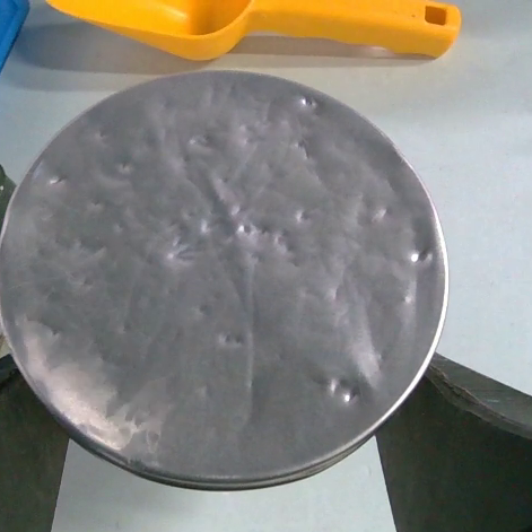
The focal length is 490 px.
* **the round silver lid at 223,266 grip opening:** 8.2 cm
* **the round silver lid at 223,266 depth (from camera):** 8.8 cm
